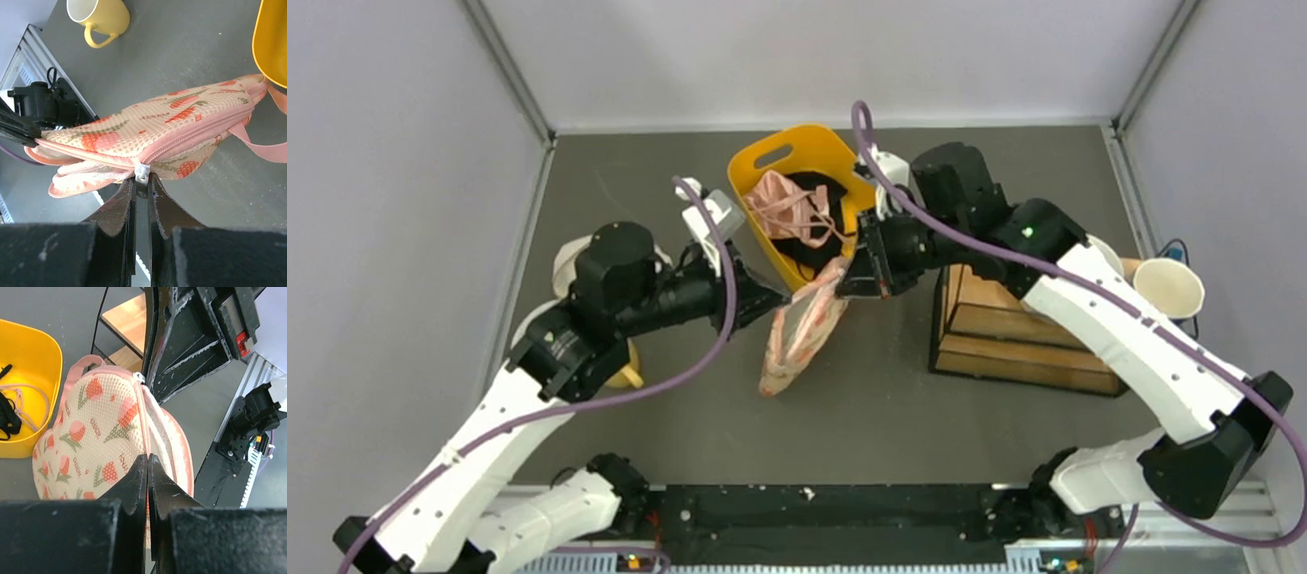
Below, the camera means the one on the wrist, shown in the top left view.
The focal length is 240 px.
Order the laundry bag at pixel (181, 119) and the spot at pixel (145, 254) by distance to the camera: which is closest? The spot at pixel (145, 254).
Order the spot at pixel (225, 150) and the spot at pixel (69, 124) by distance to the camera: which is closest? The spot at pixel (225, 150).
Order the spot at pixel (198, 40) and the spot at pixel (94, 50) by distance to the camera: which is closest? The spot at pixel (198, 40).
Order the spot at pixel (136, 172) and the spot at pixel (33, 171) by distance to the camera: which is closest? The spot at pixel (136, 172).
